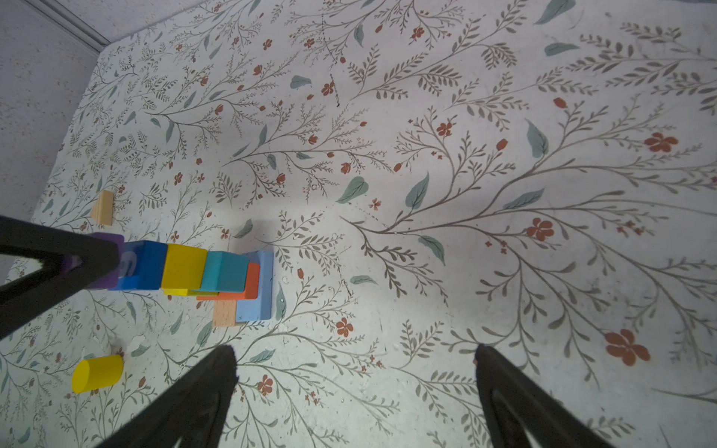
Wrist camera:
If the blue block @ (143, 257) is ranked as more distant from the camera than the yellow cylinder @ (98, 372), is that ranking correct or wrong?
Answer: Wrong
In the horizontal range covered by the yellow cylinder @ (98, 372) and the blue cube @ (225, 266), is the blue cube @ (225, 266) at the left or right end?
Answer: Right
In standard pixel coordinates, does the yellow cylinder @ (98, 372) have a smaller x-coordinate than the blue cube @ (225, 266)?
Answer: Yes
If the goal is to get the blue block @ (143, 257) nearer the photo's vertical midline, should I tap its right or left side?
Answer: Left
